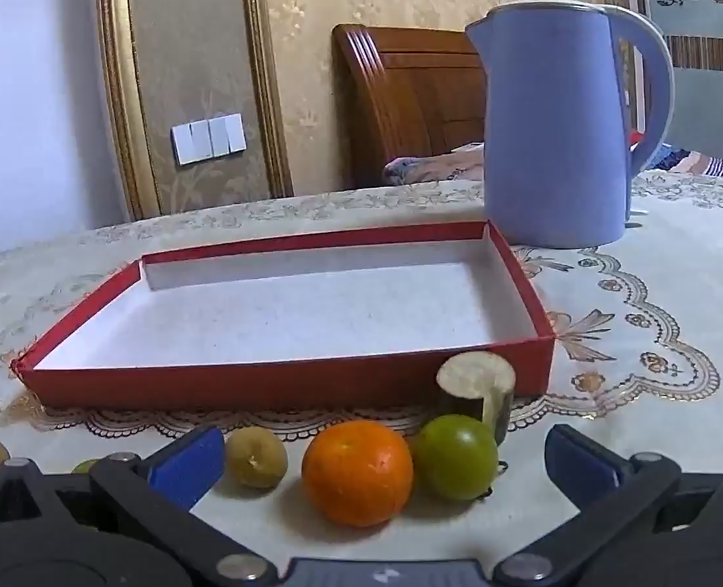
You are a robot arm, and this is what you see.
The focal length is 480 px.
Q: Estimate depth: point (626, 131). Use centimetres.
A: About 40.9 centimetres from the camera.
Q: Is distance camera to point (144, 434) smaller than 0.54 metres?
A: Yep
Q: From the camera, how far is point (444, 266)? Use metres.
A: Its depth is about 0.396 metres.
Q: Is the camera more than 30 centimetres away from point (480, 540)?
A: Nope
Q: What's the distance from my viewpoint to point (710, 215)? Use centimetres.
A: 47.2 centimetres.
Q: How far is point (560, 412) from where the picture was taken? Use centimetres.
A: Depth: 22.2 centimetres.
